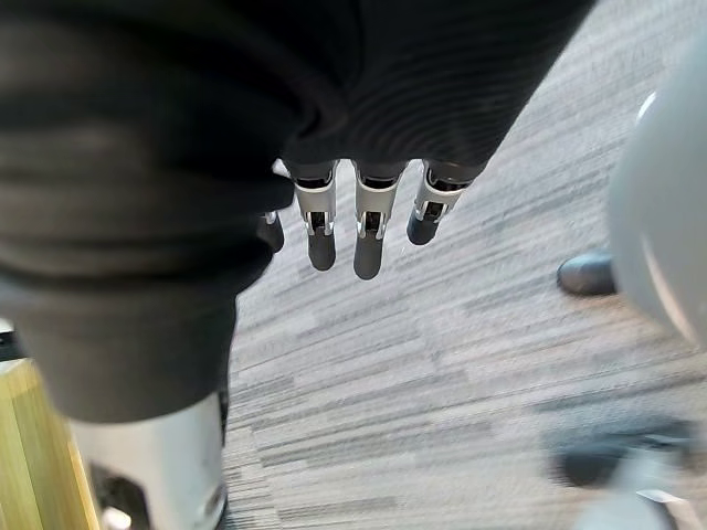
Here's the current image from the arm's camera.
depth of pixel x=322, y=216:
13.9 cm
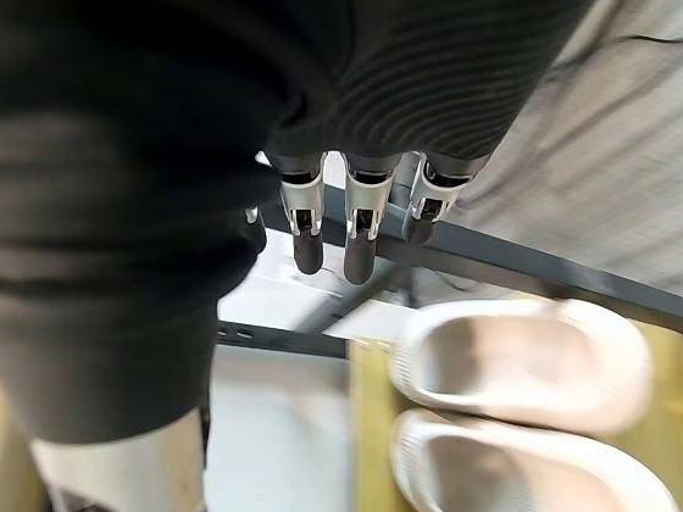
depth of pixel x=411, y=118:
7.0 cm
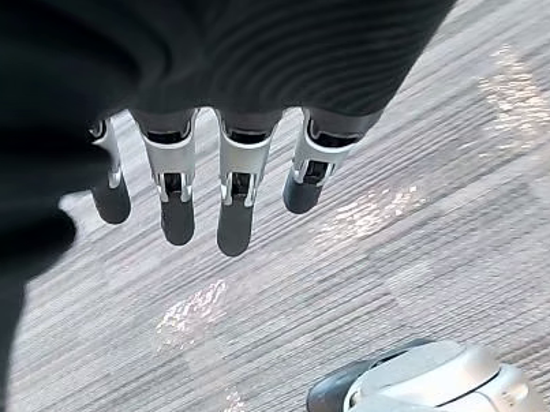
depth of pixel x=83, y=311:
61.8 cm
